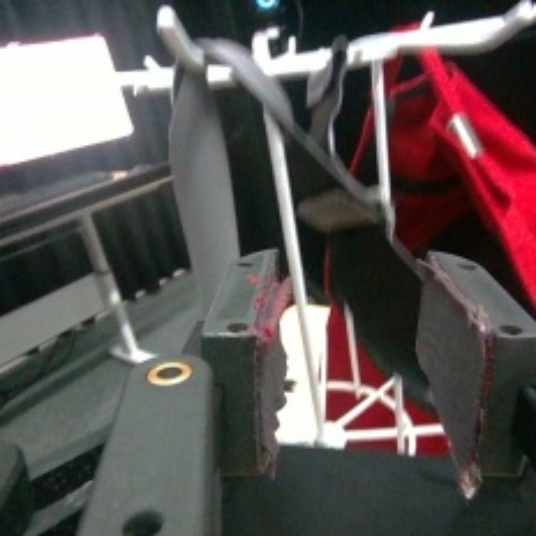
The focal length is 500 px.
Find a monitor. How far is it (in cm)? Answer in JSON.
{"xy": [17, 102], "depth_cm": 155.0}
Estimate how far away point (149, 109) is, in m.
2.427
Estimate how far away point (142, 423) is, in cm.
6.2
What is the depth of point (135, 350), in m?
1.989
